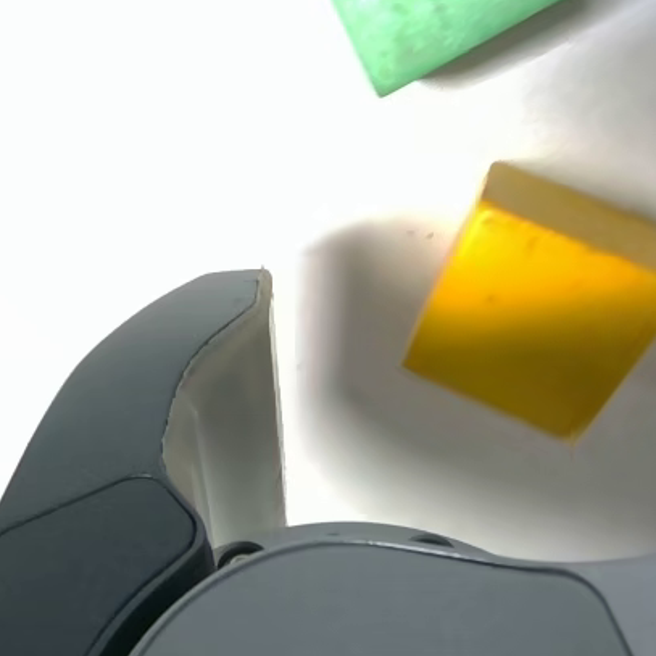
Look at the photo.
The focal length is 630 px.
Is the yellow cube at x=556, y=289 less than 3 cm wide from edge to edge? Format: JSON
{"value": false}
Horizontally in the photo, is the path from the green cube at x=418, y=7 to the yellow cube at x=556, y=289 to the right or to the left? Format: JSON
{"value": "right"}
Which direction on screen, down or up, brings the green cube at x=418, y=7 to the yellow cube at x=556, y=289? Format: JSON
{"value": "down"}
